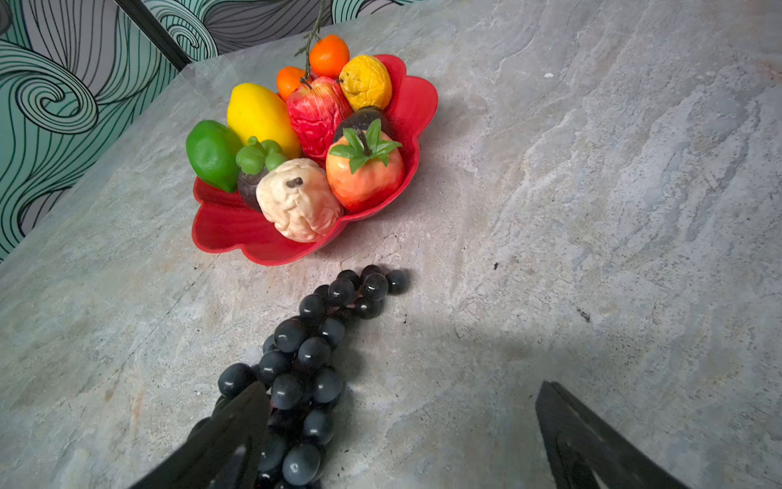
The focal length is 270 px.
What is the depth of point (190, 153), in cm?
26.5
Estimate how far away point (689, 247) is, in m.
0.170
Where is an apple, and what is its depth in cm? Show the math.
Position in the image: (319, 107)
Opposite edges: (300, 140), (334, 80)
Apparent span = sqrt((334 - 300)^2 + (140 - 80)^2) = 69 px
Real span ≈ 6.6 cm
Depth = focal length * real span / apparent span = 270 * 6.6 / 69 = 25.8 cm
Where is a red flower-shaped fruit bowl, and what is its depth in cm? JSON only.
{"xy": [229, 226], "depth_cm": 26.1}
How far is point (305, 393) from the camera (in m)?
0.162
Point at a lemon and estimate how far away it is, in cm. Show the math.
Position in the image: (365, 80)
Opposite edges: (340, 83), (391, 81)
Apparent span = sqrt((391 - 340)^2 + (83 - 81)^2) = 51 px
Real span ≈ 5.1 cm
Depth = focal length * real span / apparent span = 270 * 5.1 / 51 = 27.0 cm
